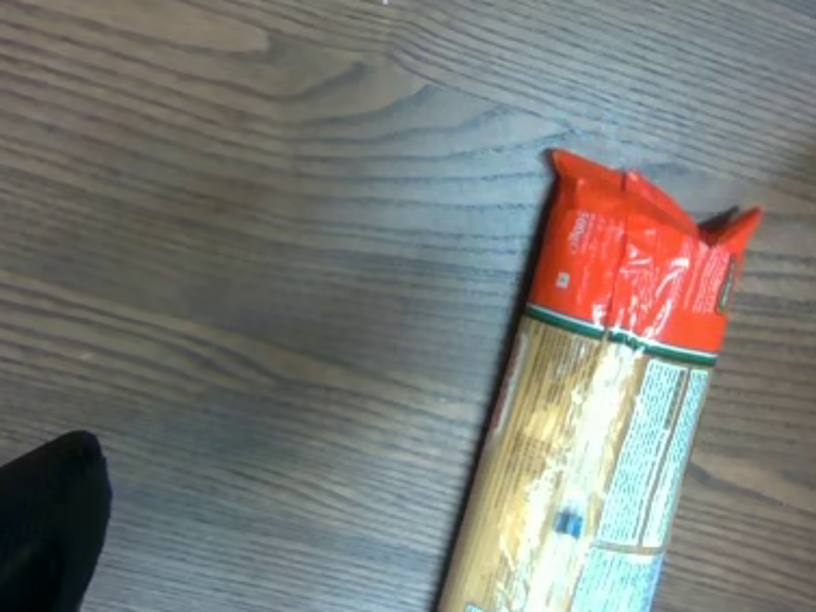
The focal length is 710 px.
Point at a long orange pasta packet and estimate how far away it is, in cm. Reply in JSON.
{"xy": [624, 323], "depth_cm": 27.3}
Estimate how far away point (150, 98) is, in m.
0.283
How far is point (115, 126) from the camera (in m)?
0.282
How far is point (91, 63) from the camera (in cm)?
28.0
